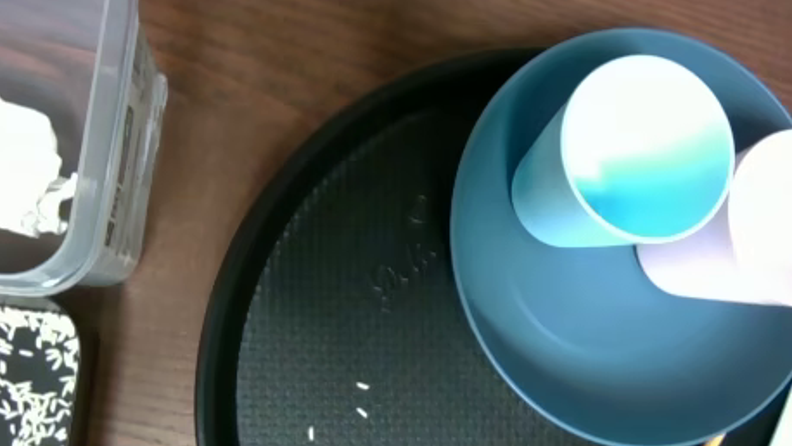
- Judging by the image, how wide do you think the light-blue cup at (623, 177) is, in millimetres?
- For the light-blue cup at (623, 177), the width is 83 mm.
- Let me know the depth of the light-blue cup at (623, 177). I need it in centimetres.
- The light-blue cup at (623, 177) is at a depth of 26.7 cm.
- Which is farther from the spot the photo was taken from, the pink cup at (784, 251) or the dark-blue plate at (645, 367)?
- In this photo, of the pink cup at (784, 251) and the dark-blue plate at (645, 367), the more distant one is the dark-blue plate.
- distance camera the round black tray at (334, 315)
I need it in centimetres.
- Relative to the camera, the round black tray at (334, 315) sits at a depth of 28.4 cm.
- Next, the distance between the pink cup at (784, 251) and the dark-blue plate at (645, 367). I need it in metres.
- Between the pink cup at (784, 251) and the dark-blue plate at (645, 367), the distance is 0.093 m.
